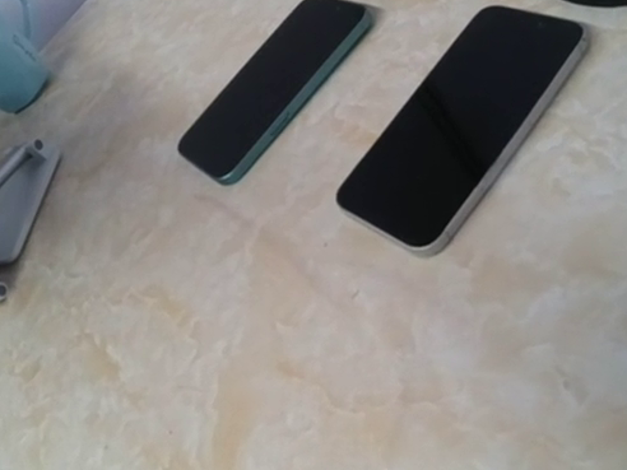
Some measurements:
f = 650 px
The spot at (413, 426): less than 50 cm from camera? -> Yes
